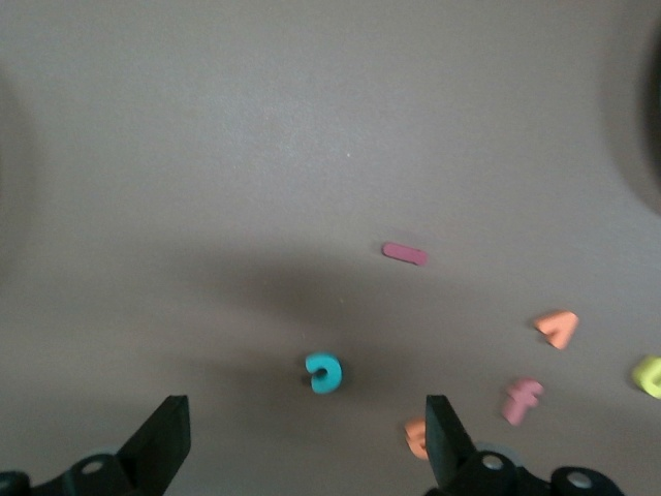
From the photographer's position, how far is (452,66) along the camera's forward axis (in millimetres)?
247

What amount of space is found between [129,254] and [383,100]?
0.185m

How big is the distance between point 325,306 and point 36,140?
202mm

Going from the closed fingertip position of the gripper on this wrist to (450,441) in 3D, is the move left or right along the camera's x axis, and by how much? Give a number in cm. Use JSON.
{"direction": "right", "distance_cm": 4.4}

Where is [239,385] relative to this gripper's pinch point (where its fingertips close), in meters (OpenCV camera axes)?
(-0.052, 0.026, 0.099)

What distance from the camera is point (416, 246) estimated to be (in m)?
0.259

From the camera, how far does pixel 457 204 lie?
0.844 feet

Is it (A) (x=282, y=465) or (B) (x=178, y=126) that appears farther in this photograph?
(A) (x=282, y=465)

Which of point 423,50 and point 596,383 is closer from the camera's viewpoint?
point 423,50

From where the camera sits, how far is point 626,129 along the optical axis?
258 millimetres

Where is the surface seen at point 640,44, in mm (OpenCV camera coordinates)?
(194, -131, 251)

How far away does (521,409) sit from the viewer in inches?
10.66

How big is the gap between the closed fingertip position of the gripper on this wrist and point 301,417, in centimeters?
11.7

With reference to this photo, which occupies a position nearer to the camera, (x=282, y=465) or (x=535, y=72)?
(x=535, y=72)

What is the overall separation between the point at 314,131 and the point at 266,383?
0.166 meters

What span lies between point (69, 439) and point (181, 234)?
156 mm

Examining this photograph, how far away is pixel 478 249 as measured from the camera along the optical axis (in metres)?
0.262

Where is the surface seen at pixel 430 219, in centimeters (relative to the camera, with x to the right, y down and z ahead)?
(6.2, -2.1, 25.8)

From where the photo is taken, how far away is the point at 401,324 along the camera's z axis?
0.265 metres

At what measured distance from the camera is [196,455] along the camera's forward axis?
0.268 meters

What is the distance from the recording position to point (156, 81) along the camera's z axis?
0.238 metres

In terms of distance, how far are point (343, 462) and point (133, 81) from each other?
0.920 feet

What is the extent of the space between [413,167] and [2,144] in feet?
0.816

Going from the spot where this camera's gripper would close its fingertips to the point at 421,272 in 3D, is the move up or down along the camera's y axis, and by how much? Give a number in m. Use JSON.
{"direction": "up", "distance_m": 0.049}

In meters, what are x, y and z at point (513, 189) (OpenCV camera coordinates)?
(0.117, -0.041, 0.258)
